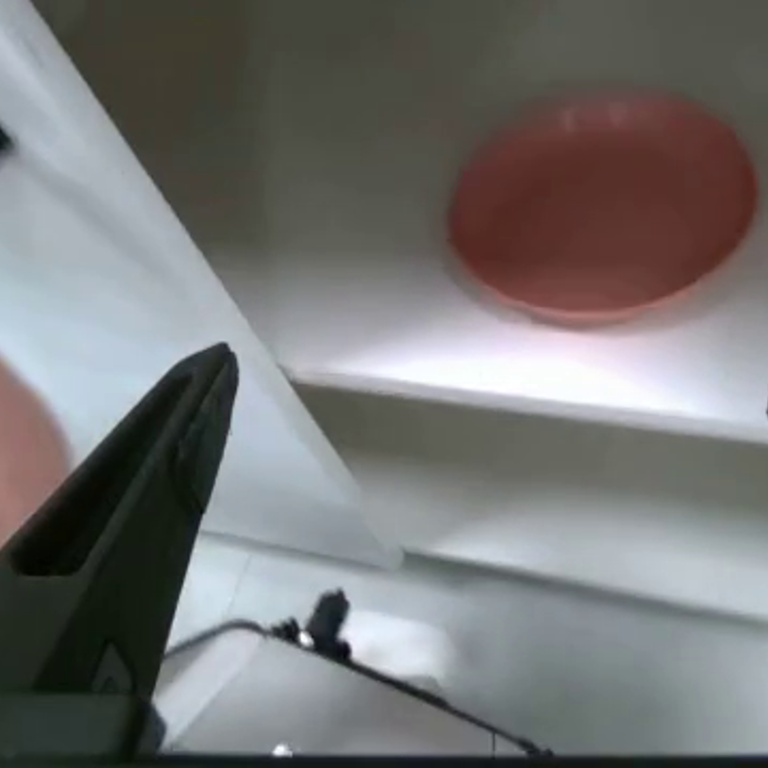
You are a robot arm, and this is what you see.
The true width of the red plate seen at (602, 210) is 15.7 centimetres.
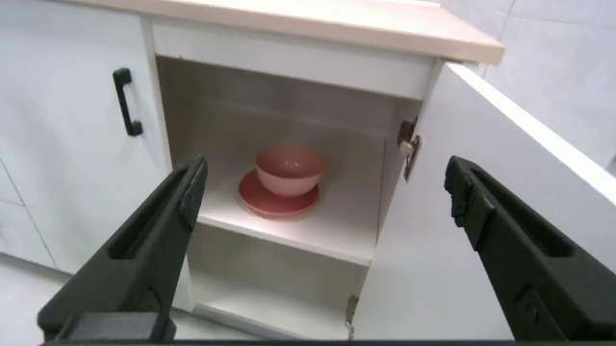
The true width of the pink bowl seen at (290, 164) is 12.8 centimetres.
